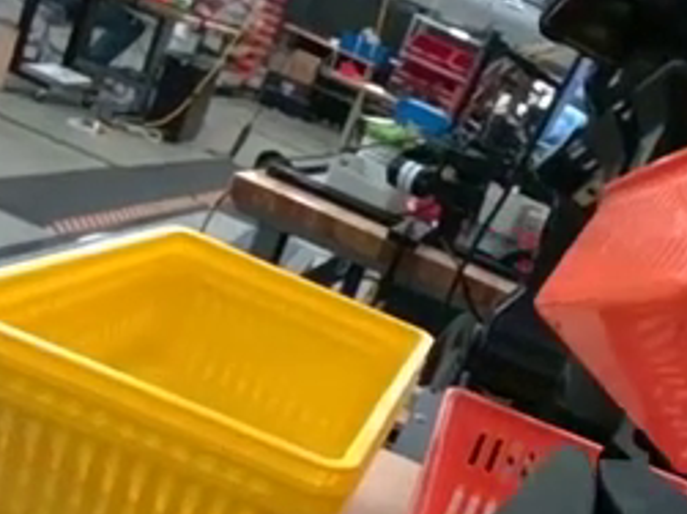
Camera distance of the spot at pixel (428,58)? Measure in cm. 499.6 centimeters
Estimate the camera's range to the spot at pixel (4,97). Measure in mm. 5569 millimeters
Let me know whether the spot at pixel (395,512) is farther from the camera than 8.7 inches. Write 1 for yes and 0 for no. 1
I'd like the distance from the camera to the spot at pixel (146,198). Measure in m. 4.808 meters
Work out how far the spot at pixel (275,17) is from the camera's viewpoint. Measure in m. 5.428 meters
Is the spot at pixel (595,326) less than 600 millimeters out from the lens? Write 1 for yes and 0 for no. 1
